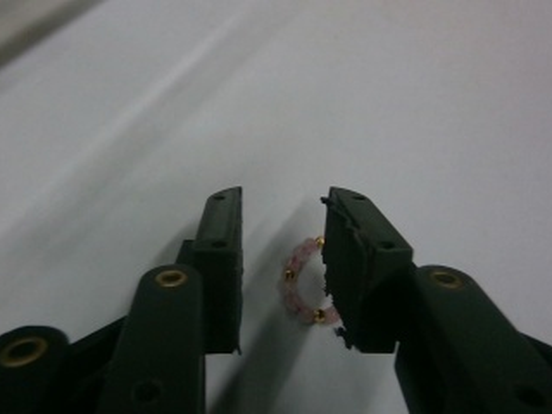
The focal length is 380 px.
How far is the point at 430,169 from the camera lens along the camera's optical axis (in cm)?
14.1

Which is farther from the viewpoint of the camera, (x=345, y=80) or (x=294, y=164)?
(x=345, y=80)

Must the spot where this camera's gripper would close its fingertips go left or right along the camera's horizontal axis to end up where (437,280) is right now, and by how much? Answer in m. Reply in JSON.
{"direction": "right", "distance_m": 0.029}

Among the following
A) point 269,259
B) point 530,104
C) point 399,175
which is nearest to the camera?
point 269,259

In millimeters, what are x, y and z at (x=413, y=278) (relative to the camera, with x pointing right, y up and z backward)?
(26, -13, -72)

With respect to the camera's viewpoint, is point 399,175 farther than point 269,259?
Yes

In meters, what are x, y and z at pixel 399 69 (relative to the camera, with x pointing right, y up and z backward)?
(0.052, 0.058, -0.162)

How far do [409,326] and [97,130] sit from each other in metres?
0.115

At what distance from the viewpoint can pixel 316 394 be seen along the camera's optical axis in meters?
0.102

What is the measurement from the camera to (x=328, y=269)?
4.44 inches

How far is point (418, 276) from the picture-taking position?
0.235 feet

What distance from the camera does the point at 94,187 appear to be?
0.117m

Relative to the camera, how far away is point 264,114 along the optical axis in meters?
0.141

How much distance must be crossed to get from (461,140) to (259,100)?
0.261 ft

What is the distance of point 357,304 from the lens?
0.078 meters

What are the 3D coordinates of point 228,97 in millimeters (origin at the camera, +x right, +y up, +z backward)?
(-18, 42, -142)

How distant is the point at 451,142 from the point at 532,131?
37 mm

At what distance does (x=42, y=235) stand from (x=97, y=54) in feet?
0.252

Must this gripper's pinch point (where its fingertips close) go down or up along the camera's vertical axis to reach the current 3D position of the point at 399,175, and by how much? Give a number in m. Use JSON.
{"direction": "up", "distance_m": 0.019}

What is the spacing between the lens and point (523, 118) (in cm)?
16.0

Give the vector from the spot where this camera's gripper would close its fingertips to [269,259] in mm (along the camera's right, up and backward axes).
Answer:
(-4, -9, -2)

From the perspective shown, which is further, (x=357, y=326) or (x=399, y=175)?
(x=399, y=175)

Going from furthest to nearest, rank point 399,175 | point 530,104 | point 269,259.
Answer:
1. point 530,104
2. point 399,175
3. point 269,259

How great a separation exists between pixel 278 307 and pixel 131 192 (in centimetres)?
5.9

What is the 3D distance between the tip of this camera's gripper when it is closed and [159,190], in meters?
0.042

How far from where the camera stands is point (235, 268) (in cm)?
7.5

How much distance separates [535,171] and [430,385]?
11.9cm
